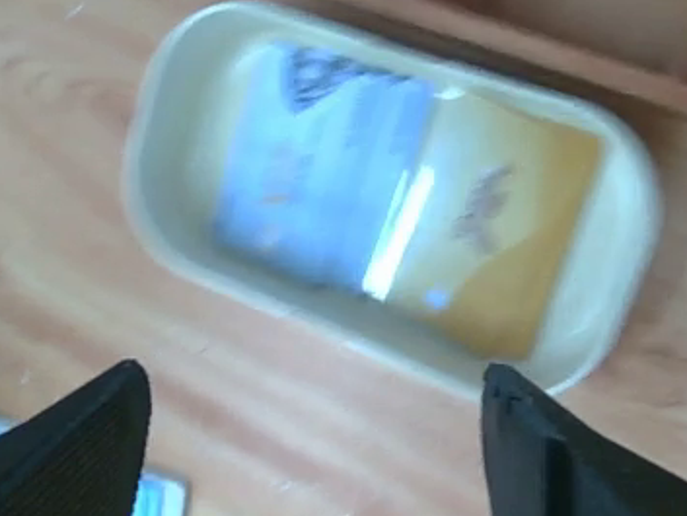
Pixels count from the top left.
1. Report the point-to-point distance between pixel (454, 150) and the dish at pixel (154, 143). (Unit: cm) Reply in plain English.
Roughly 11.7cm in a straight line.
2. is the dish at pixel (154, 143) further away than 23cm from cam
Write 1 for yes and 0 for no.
1
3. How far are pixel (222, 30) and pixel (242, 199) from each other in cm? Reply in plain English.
The distance is about 6.8cm.
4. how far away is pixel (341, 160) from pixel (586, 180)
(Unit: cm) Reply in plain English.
About 9.4cm apart.
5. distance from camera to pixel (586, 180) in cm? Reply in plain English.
29.8cm, roughly.
